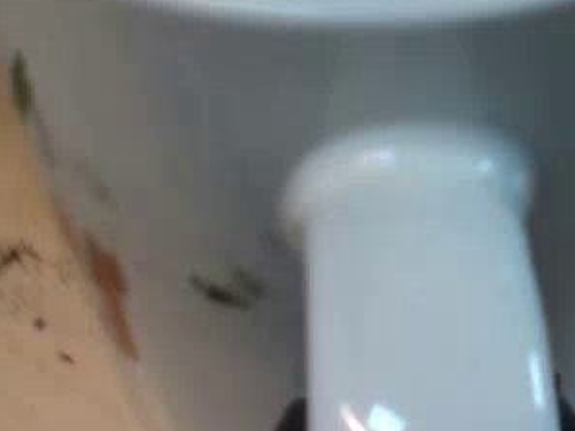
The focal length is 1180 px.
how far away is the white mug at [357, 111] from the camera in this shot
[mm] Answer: Maybe 95 mm.
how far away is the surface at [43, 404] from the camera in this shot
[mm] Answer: Maybe 325 mm.
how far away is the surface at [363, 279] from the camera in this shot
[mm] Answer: Maybe 89 mm.
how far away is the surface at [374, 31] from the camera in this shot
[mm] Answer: Maybe 89 mm.
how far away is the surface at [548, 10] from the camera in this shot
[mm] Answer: Maybe 90 mm.
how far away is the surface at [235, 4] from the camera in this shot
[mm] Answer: Maybe 89 mm.
